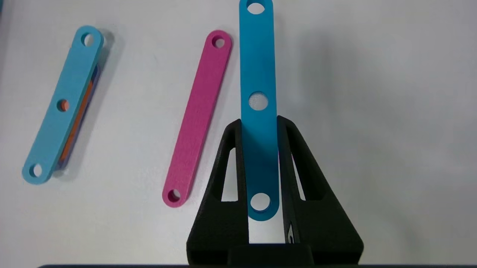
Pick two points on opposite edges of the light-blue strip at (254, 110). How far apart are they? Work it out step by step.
Actual size ≈ 1.8 cm
Edge pixels: (241, 111), (276, 109)
Size in pixels = √((276 − 241)² + (111 − 109)²) = 35 px
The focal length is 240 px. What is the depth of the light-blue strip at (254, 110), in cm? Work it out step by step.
Depth = focal length × actual size / size in pixels = 240 × 1.8 / 35 = 12.3 cm
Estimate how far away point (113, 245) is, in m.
0.178
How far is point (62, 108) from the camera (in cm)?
17.6
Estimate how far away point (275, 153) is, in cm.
12.0
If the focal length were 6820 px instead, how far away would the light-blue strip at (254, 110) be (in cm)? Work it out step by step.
Depth = focal length × actual size / size in pixels = 6820 × 1.8 / 35 = 350.7 cm
